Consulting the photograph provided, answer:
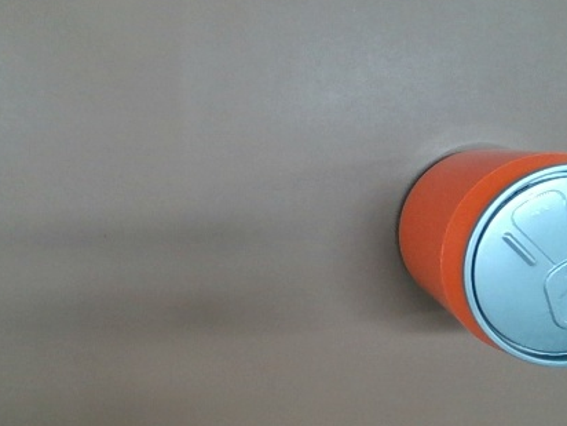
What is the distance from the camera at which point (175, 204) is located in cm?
62.5

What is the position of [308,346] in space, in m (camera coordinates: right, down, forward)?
(0.031, 0.165, 0.649)

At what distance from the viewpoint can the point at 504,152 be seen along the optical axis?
1.661 ft

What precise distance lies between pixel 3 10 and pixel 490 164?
0.543 m

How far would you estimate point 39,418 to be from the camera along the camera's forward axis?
2.174ft

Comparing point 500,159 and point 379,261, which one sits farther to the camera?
point 379,261

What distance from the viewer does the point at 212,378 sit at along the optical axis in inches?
25.79

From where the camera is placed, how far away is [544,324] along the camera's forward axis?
438mm

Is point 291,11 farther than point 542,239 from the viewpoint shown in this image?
Yes

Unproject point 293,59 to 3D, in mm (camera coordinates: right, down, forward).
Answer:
(11, -169, 603)

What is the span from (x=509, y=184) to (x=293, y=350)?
0.336m

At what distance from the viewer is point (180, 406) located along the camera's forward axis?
0.660m

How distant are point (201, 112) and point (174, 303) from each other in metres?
0.231

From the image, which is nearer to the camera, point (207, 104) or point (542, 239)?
point (542, 239)

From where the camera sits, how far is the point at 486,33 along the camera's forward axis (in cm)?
59.9

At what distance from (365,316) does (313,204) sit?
15.0cm

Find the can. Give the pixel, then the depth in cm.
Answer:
[537, 259], 43.0 cm

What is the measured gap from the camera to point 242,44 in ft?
1.972
